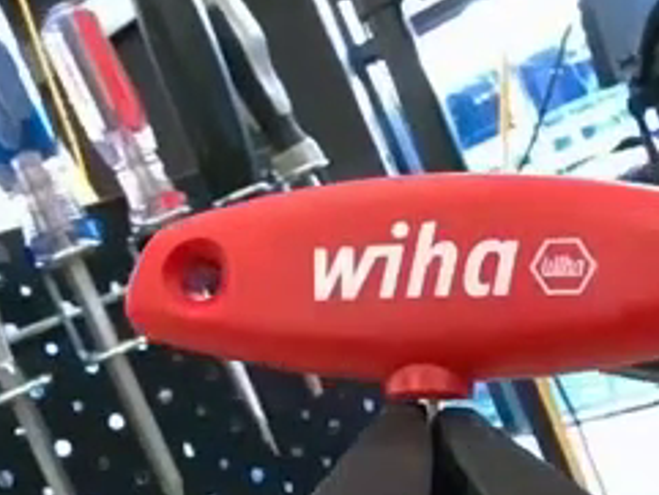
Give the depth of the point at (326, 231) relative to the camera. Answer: ~104mm.
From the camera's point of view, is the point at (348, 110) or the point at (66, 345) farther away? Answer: The point at (348, 110).
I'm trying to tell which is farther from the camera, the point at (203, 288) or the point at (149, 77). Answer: The point at (149, 77).
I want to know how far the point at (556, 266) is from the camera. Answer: ~99mm.
